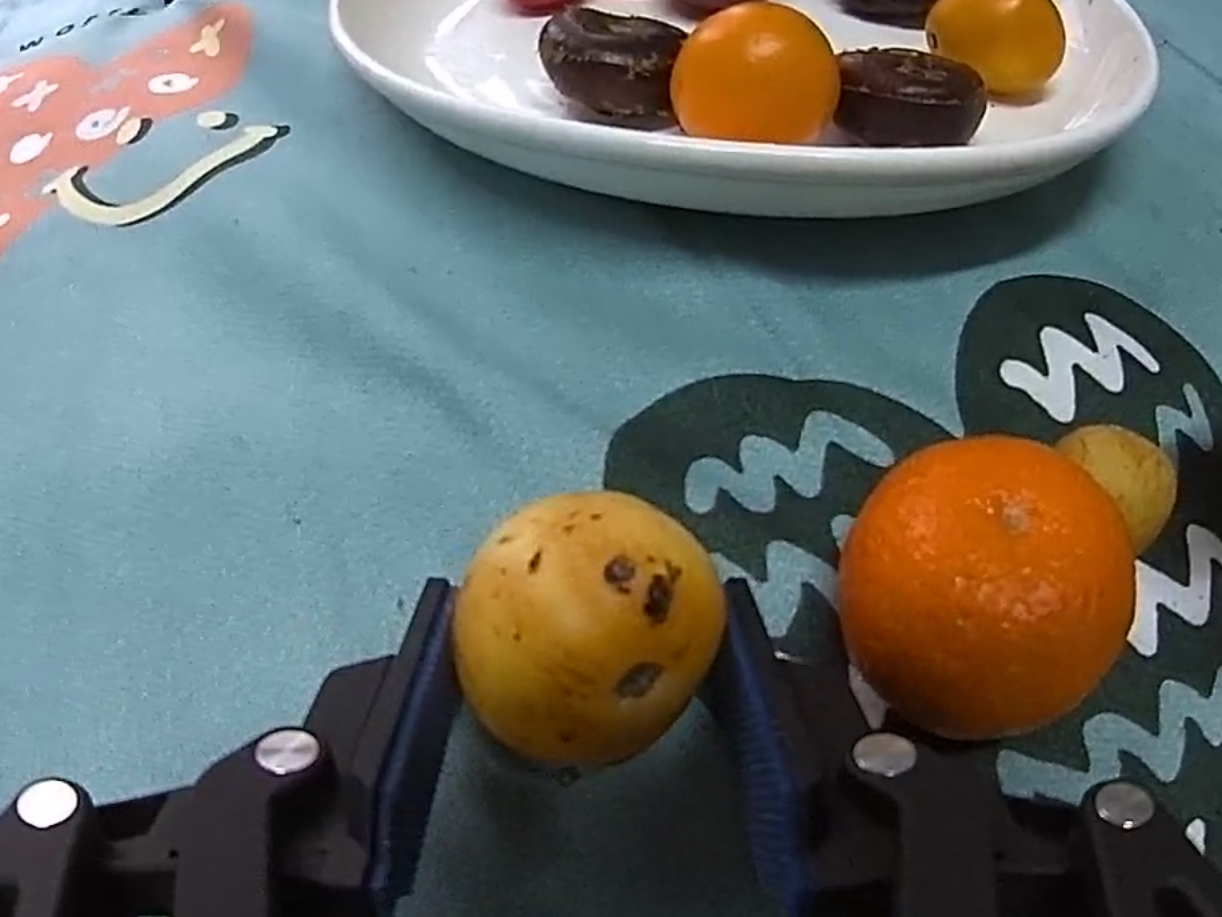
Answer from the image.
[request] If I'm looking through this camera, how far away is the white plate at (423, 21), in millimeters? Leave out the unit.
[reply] 243
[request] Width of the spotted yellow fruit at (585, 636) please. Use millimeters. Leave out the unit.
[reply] 34
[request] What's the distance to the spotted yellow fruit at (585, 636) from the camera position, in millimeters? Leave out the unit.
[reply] 97
